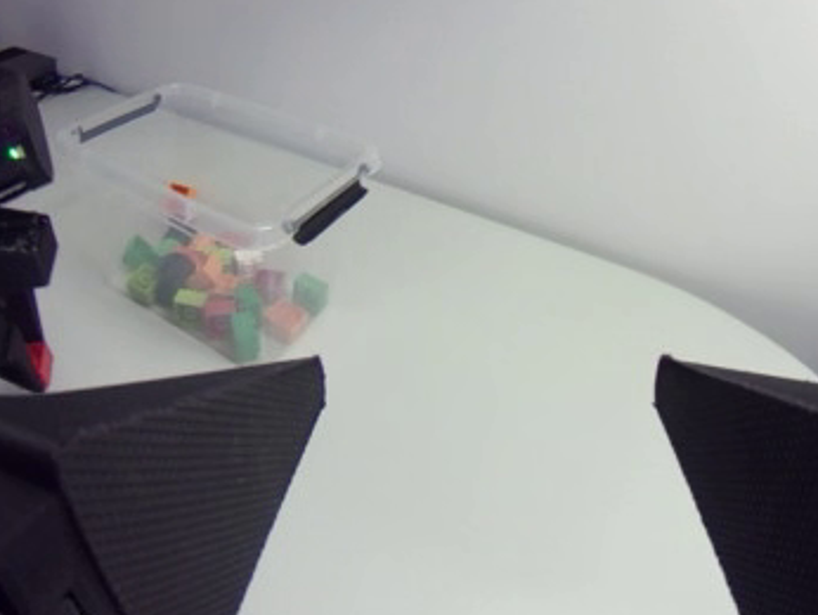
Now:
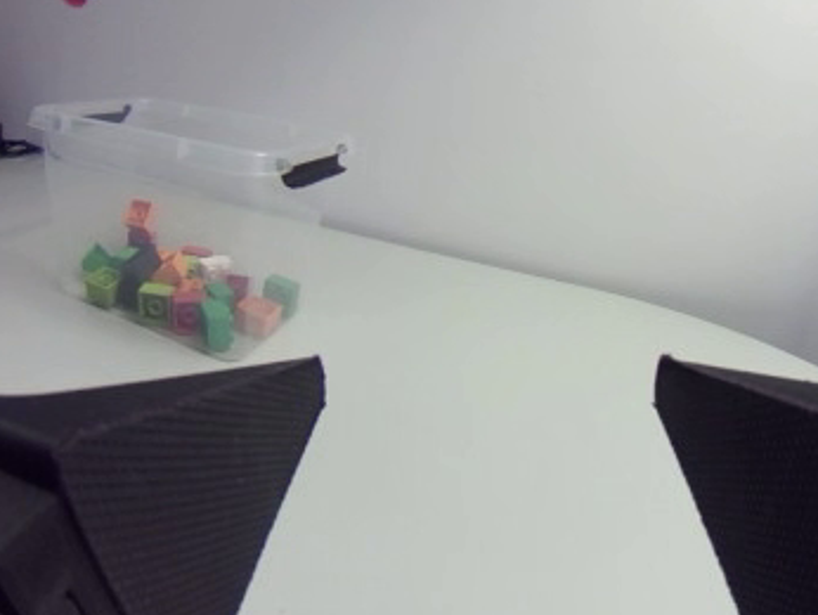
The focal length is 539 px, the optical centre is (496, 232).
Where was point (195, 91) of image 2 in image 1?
[243, 34]
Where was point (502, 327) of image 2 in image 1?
[527, 327]
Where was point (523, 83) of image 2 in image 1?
[584, 55]
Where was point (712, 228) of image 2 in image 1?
[767, 227]
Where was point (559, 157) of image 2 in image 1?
[616, 136]
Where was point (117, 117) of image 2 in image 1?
[147, 108]
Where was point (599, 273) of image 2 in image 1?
[644, 254]
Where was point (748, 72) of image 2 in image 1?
out of view
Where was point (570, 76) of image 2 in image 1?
[636, 53]
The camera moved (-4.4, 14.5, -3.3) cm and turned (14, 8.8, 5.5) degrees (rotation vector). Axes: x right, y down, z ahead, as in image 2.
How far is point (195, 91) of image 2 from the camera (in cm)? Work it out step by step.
Same point in image 1: (243, 34)
Lens distortion: too large to triangulate
Depth by eye ≈ 77.3 cm
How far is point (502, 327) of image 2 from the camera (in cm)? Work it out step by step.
Same point in image 1: (527, 327)
Lens distortion: small
Corrected for the turn = (527, 327) rotated by (-14, -8.8, -5.5) degrees = (459, 473)
Parallax in y = 473 - 327 = 146 px
Pixels from centre = 473 - 232 = 241 px
Depth = (focal length · move down - pixels from centre · move ahead) / parallax = (539 · 14.5 - 241 · (-3.3)) / 146 = (7815.5 - (-795.3)) / 146 = 8610.8 / 146 = 59.0 cm
